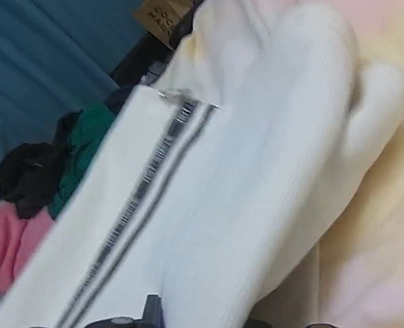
[INFO] measured depth of the surface at x=391, y=45: 20 centimetres.
[INFO] depth at the surface at x=37, y=179: 99 centimetres.
[INFO] farther object (the surface at x=19, y=247 | the surface at x=117, y=49): The surface at x=117, y=49.
[INFO] lens-to-surface at x=14, y=32 distance: 127 centimetres.
[INFO] distance from camera to the surface at x=123, y=55: 143 centimetres.
[INFO] the surface at x=41, y=114 depth (from camera): 132 centimetres.
